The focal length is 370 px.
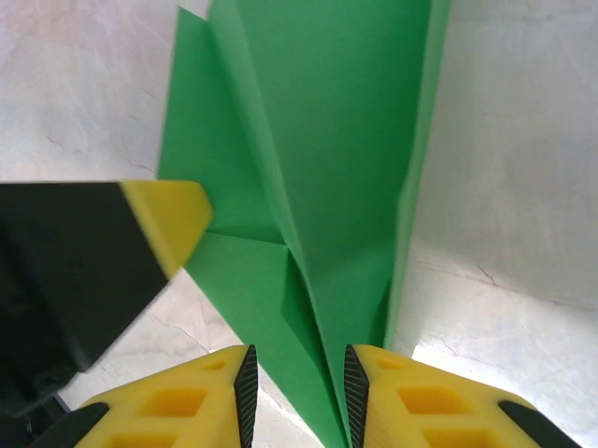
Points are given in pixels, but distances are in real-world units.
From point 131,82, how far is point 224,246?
131mm

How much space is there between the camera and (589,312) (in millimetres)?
107

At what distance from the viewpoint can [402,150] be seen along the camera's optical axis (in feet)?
0.41

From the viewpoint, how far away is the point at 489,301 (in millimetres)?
121

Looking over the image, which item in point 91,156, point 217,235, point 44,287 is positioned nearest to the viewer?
point 44,287

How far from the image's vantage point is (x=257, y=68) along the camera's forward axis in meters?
0.14

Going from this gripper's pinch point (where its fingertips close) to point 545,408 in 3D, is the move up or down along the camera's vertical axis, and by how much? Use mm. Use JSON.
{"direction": "down", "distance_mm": 23}

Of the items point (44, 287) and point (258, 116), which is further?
point (258, 116)

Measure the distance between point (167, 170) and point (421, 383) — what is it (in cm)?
12.0

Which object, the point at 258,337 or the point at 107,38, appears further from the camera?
the point at 107,38

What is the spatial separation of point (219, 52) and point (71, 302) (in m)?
0.11

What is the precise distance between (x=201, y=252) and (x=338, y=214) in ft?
0.19

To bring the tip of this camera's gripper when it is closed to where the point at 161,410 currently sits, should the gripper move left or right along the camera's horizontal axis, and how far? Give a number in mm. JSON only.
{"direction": "left", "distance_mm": 27}

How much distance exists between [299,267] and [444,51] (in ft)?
0.29

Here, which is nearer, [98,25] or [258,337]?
[258,337]

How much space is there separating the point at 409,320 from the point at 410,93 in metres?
0.08

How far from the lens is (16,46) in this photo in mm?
286

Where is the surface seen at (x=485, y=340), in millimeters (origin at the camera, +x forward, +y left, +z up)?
(123, -65, -39)

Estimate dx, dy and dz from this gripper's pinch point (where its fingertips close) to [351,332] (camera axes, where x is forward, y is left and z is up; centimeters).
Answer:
(4.0, -1.9, -0.4)

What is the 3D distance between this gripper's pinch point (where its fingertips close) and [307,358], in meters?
0.05

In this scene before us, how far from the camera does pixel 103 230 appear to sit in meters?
0.11

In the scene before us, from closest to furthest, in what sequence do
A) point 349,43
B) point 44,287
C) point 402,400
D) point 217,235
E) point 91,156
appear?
point 402,400 → point 44,287 → point 349,43 → point 217,235 → point 91,156

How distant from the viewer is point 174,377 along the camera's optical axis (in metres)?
0.07

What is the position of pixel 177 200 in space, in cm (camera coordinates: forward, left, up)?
(12.8, 4.1, 0.9)

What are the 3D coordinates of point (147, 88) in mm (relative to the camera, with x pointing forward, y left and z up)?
(205, 83, 77)

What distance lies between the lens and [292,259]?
142 millimetres

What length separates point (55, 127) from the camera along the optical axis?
0.876 feet
